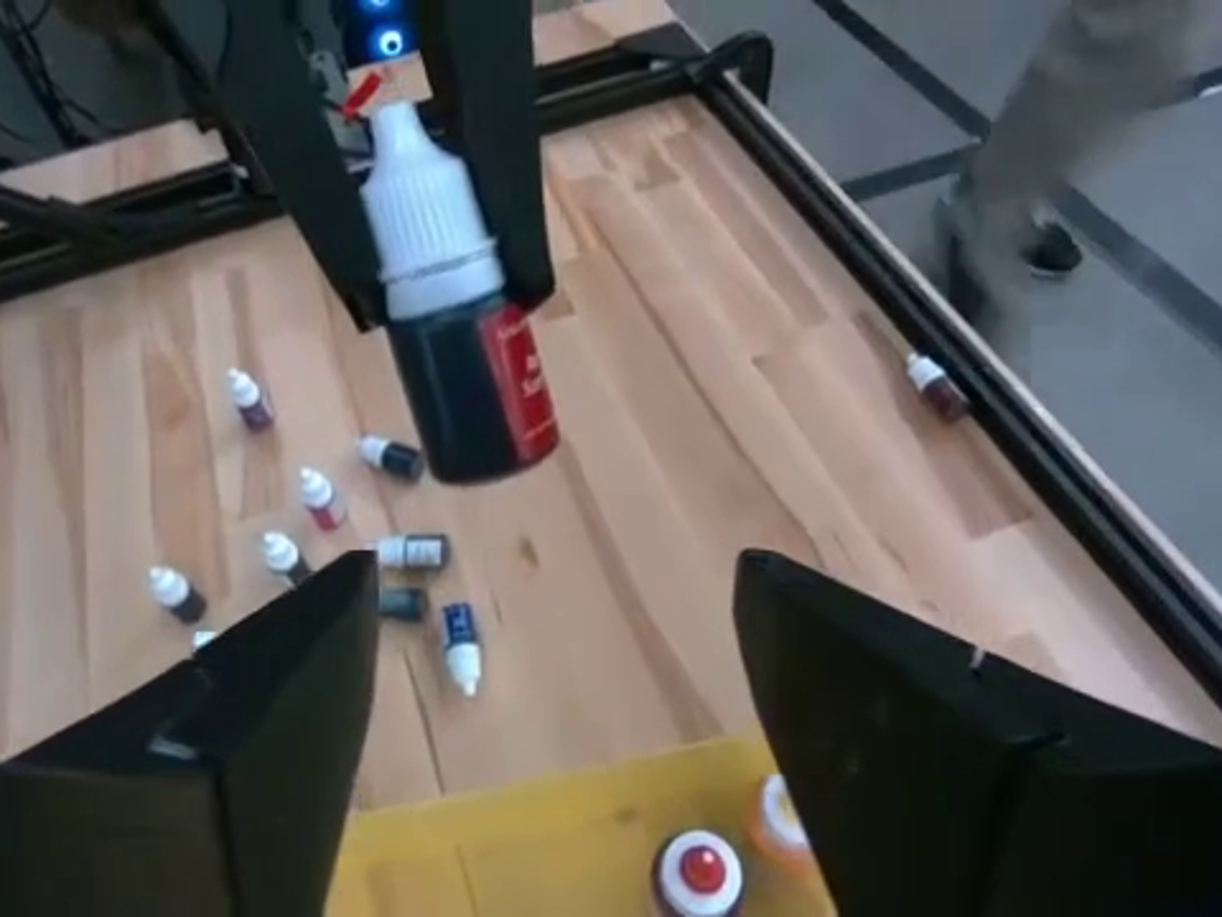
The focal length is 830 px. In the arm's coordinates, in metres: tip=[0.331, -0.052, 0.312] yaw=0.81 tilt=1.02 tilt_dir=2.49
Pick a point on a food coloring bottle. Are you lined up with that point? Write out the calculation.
Food coloring bottle: at (467, 378)
Where the gripper would land if lowered straight down: below the picture
Error right in the picture ~ -0.009 m
Error up in the picture ~ 0.019 m
Picture right, in the arm's axes = (cos(yaw), sin(yaw)) = (cos(0.81), sin(0.81)) = (0.689, 0.724)
Picture up, in the arm's axes = (-sin(yaw), cos(yaw)) = (-0.724, 0.689)
Move = error right * picture right + error up * picture up = -0.009 * (0.689, 0.724) + 0.019 * (-0.724, 0.689) = (-0.020, 0.007) m
New position = tip + move = (0.331, -0.052) + (-0.020, 0.007) = (0.311, -0.045) m
Distance to move = sqrt((-0.020)**2 + 0.007**2) = 0.021 m
Lined up (within 0.02 m)? 0.021 >= 0.02, so no
